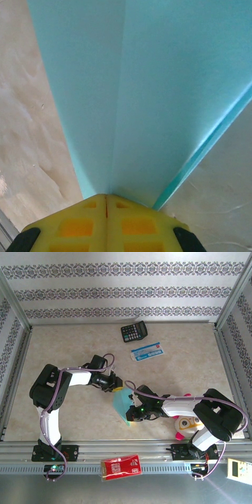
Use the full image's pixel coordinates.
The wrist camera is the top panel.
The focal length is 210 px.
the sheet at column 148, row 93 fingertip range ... 2 inches
